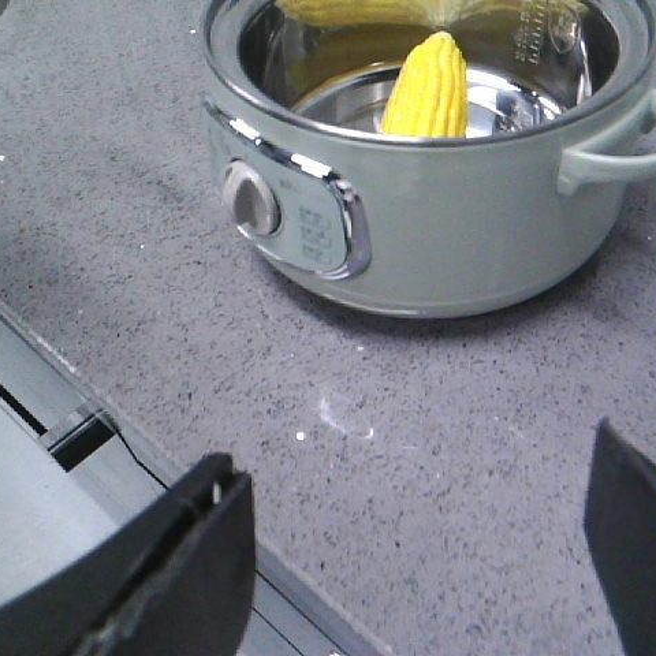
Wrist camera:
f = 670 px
[request] wrist view, how much up or down to line the jaws with the yellow corn at (427, 105) (centimetres)? Reply in plain English.
[reply] 4.7 centimeters up in the wrist view.
[request] How far sideways must you move the gripper to be aligned with the pot at (399, 226) (centimetres)? Reply in plain English.
[reply] It comes to 0.6 centimeters to the left.
[request] Is the yellow corn at (427, 105) left or right of the gripper, and by how much (centimetres)? Reply in plain English.
[reply] Roughly 0.8 centimeters to the right for the yellow corn at (427, 105).
[request] How far forward along the gripper's pointing direction does the yellow corn at (427, 105) sit relative to the gripper's fingertips (centimetres)? Reply in plain English.
[reply] Looks like 29.5 centimeters.
[request] Distance from the jaw tips to the pot at (399, 226) along the approach axis (centimetres)? Reply in plain English.
[reply] 21.0 centimeters more.
